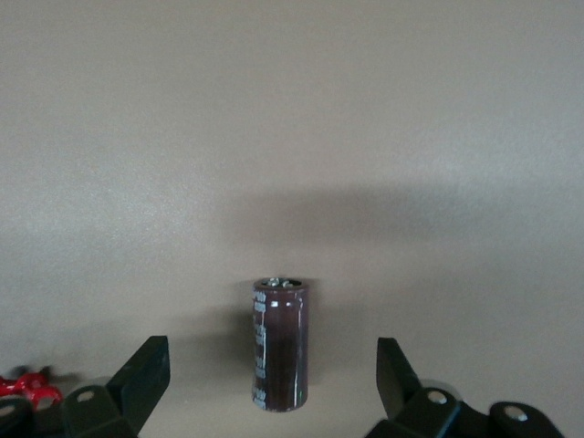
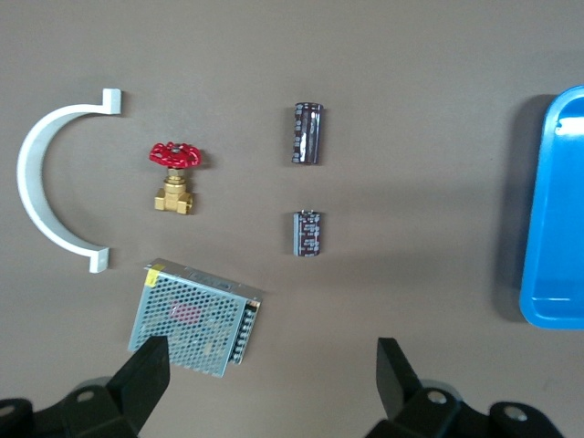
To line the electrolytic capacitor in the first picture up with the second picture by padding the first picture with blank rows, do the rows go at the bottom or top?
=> bottom
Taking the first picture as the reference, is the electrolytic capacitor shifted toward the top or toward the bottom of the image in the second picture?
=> toward the top
